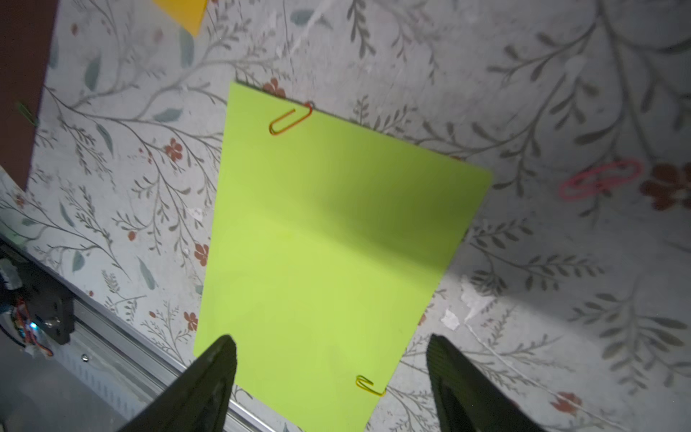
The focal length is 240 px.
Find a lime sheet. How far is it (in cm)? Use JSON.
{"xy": [329, 242], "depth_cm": 14.6}
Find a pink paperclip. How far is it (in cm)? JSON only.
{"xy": [600, 181], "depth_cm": 10.0}
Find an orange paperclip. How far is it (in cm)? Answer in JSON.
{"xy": [289, 121], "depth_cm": 13.8}
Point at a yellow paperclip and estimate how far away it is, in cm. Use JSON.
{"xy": [368, 385], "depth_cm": 16.0}
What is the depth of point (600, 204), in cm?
10.2
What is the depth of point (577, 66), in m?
0.095
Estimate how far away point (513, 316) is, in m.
0.122
